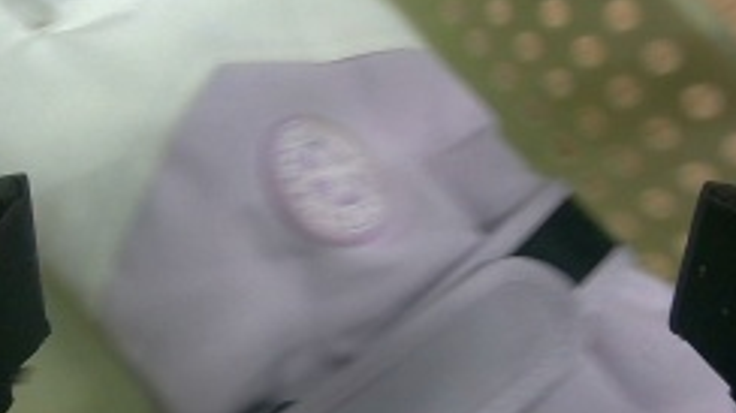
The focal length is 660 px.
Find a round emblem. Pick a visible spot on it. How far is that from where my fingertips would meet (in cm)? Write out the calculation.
Where the fingertips would meet: at (351, 224), depth ≈ 11.4 cm
Round emblem: at (327, 179), depth ≈ 13.2 cm
Ahead = object depth - fingertip depth = 13.2 - 11.4 = 1.8 cm
Right of the fingertips ≈ -0.3 cm
Down from the fingertips ≈ -0.8 cm
Total distance = √(ahead² + right² + down²) = √(1.8² + (-0.3)² + (-0.8)²) = 2.0 cm
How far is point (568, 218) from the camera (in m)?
0.15
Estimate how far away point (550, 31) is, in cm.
19.4
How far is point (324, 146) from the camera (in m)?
0.14
